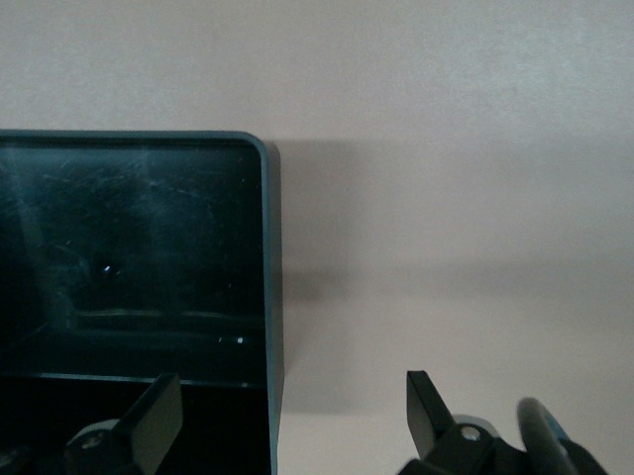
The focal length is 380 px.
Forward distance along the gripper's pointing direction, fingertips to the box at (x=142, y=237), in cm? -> around 15.1 centimetres
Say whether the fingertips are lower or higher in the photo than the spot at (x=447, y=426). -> higher
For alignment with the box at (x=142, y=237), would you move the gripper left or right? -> left
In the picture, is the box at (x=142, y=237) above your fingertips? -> yes
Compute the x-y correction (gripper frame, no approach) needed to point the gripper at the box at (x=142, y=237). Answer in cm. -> left by 13.1 centimetres; up by 4.4 centimetres
